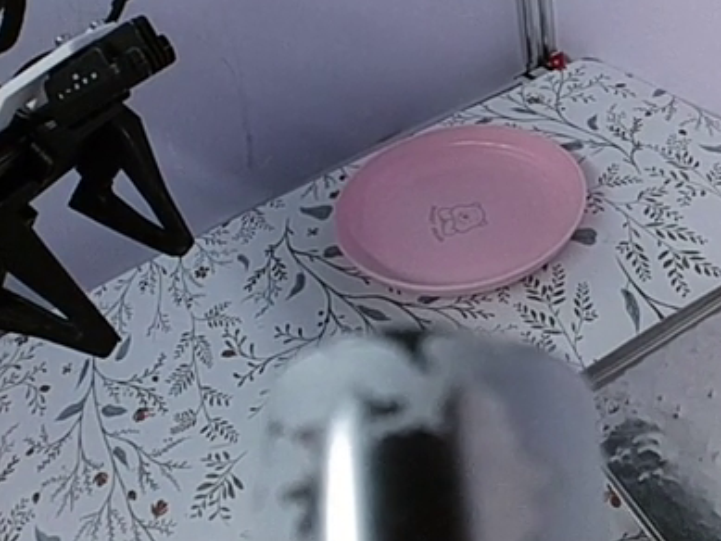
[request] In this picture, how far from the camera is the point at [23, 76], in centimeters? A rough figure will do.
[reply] 23
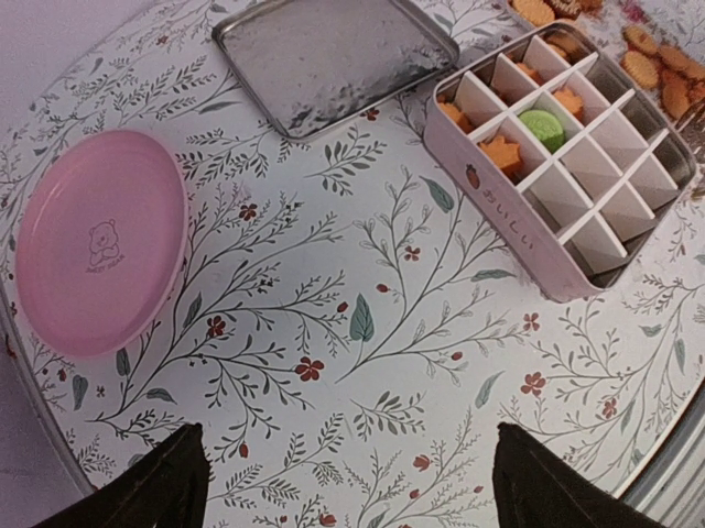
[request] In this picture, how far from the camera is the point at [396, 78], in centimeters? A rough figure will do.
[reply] 30
